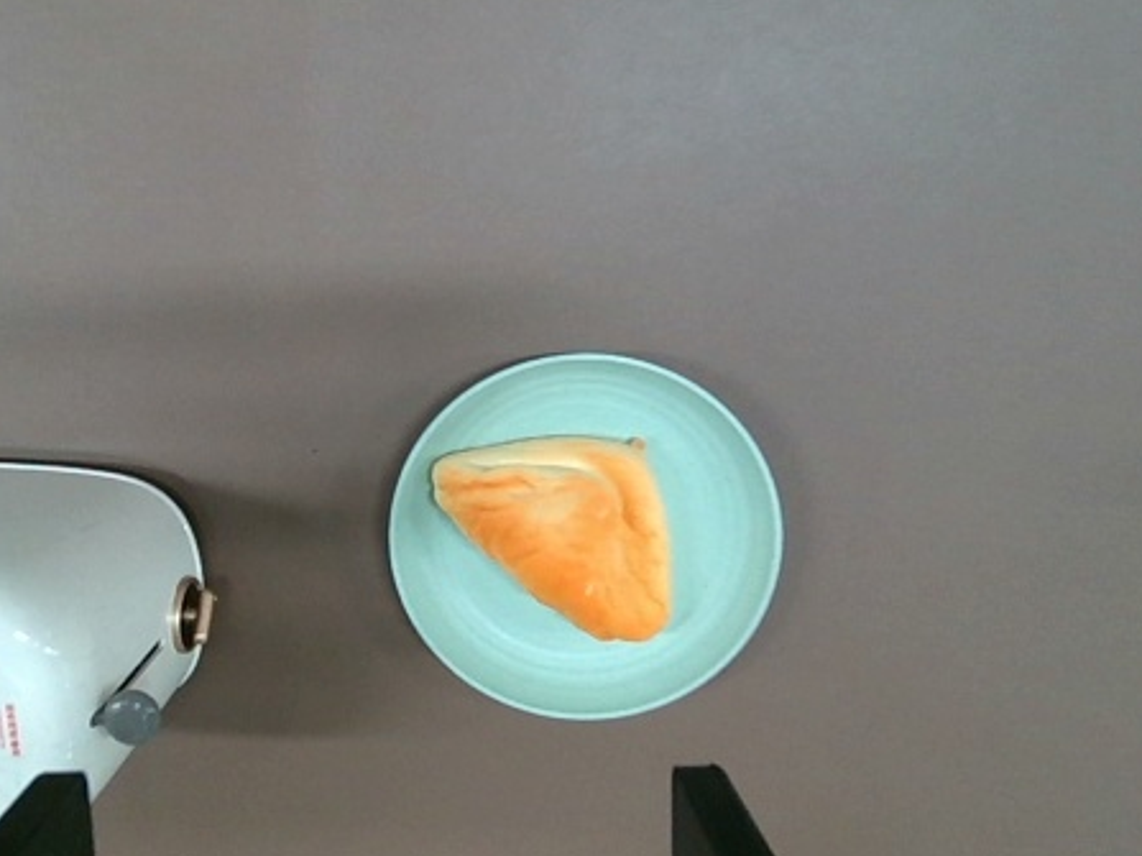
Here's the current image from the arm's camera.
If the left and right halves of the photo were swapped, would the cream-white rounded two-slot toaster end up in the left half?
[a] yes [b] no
[b] no
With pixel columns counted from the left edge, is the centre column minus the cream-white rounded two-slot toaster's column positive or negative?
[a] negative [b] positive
[b] positive
